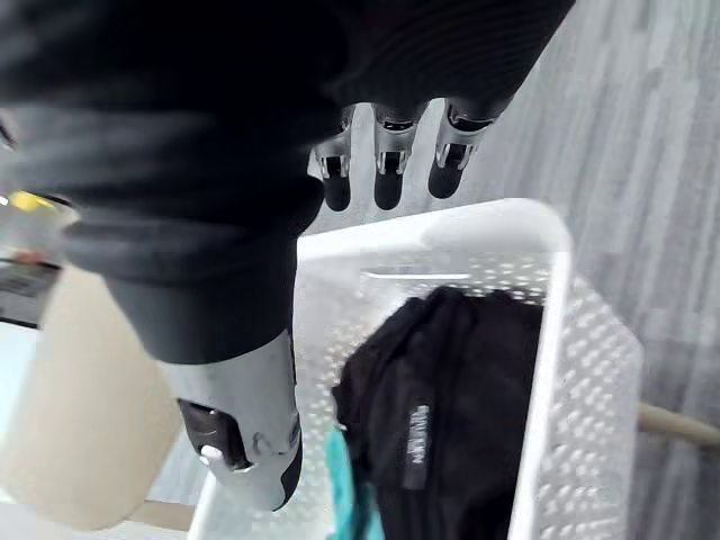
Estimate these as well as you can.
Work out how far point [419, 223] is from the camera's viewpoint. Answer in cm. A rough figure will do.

22 centimetres

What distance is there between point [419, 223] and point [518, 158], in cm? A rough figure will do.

77 centimetres

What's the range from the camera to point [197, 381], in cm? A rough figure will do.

6 centimetres

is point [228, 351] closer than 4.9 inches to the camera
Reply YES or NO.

YES

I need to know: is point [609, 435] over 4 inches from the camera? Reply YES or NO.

YES

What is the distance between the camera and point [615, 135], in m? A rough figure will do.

0.66 metres

